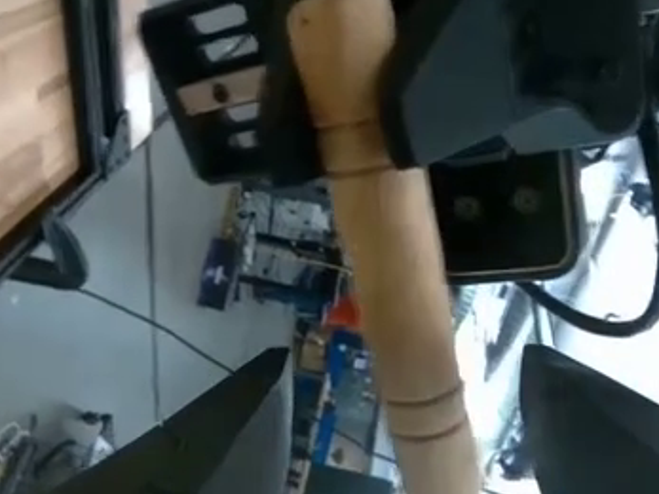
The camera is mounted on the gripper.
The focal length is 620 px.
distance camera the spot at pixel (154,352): It's about 3.81 m away.
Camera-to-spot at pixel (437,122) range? I'd say 0.09 m.
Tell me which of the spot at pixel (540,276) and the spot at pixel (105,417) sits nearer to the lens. It's the spot at pixel (540,276).
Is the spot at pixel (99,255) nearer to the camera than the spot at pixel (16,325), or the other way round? The spot at pixel (16,325) is nearer the lens.
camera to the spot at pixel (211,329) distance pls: That's 5.09 m.
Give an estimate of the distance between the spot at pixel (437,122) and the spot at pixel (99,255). It comes to 2.88 m.
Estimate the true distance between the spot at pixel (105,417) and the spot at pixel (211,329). It's about 2.09 m.
